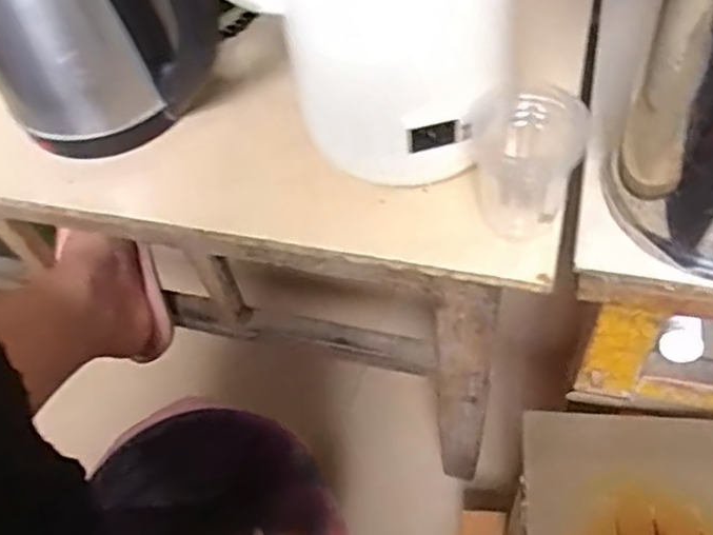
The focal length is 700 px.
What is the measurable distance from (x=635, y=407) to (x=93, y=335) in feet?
1.646

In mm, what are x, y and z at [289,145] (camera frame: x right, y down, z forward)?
(-52, -94, 541)

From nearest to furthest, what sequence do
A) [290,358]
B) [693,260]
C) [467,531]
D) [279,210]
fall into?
[693,260], [279,210], [467,531], [290,358]

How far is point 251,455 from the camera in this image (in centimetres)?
70.0

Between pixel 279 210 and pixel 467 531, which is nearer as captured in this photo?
pixel 279 210

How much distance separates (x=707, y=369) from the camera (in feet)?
2.008

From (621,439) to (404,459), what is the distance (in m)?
0.377

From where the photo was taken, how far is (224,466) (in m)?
0.700

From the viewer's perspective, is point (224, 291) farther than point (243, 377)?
No

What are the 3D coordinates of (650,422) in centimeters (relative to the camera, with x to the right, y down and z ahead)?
(25.8, 13.6, 61.4)

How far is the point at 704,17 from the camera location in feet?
1.194

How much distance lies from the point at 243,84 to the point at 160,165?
0.332 ft

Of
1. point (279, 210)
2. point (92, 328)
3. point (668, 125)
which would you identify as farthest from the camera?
point (92, 328)

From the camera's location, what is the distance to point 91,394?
2.223 feet

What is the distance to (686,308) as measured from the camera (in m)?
0.470

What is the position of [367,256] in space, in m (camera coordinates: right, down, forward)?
(0.007, -0.008, 0.484)

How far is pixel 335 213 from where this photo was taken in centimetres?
50.1

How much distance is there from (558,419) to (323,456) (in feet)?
1.348

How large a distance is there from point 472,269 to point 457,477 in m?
0.526

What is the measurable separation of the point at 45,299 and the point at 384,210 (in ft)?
0.989

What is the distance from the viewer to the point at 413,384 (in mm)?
935

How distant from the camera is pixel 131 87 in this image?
52.6 cm

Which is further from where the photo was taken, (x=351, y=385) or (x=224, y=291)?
(x=351, y=385)
